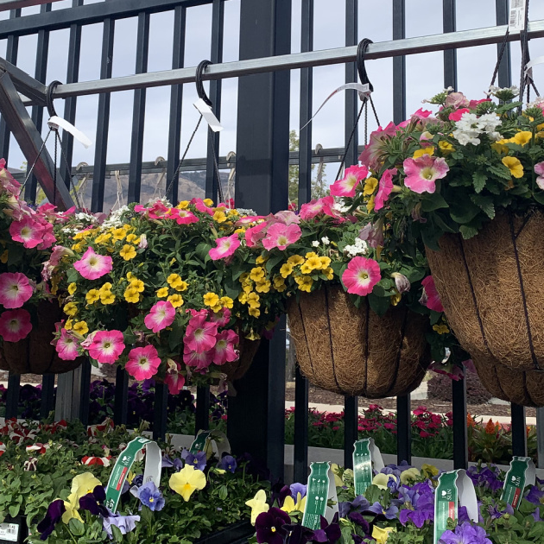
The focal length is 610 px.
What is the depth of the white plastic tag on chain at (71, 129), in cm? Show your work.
Opposite edges: (48, 119), (93, 143)
Physical size ~ 13.4 cm
Apparent size = sqrt((93 - 48)**2 + (143 - 119)**2) = 51 px
Depth = focal length * physical size / apparent size = 610 * 13.4 / 51 = 160.3 cm
